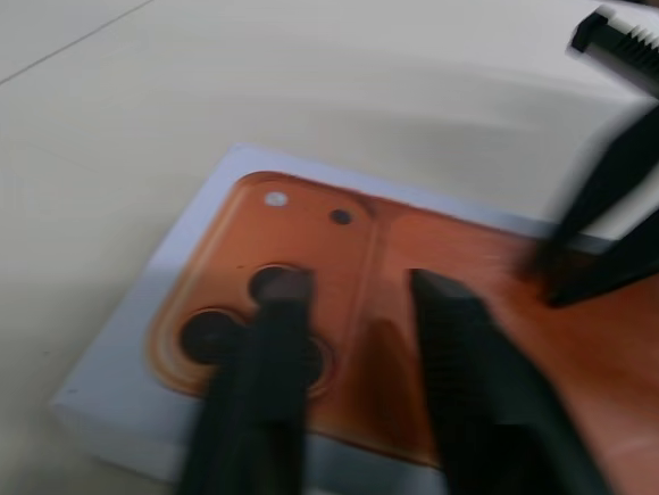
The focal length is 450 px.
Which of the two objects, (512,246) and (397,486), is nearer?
(397,486)

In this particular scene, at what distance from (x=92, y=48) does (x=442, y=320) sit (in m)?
0.24

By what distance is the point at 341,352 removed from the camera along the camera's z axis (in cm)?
9.5

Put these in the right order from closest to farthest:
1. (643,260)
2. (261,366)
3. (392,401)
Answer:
(261,366), (392,401), (643,260)

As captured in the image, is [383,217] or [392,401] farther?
[383,217]

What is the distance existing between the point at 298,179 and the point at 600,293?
0.282 ft

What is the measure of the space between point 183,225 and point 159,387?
4.4 cm

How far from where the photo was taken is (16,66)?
212 millimetres

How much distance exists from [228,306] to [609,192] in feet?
0.34

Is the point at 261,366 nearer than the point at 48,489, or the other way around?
the point at 261,366

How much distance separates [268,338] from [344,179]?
7.4cm

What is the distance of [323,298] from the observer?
10.4 cm

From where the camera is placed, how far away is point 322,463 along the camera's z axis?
77mm

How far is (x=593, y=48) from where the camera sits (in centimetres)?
15.1

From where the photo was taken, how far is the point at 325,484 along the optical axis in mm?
75

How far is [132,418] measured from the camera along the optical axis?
80 millimetres

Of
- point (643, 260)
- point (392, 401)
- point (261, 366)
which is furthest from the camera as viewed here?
point (643, 260)

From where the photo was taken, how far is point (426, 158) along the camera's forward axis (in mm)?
199

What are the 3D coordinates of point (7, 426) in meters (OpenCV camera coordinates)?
(-0.078, 0.043, 0.105)

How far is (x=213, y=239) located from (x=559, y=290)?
0.09 meters

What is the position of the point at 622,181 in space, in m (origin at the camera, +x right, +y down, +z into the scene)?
(0.079, -0.018, 0.121)

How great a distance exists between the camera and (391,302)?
107mm

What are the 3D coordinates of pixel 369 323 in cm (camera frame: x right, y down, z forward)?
(0.9, 1.7, 10.1)
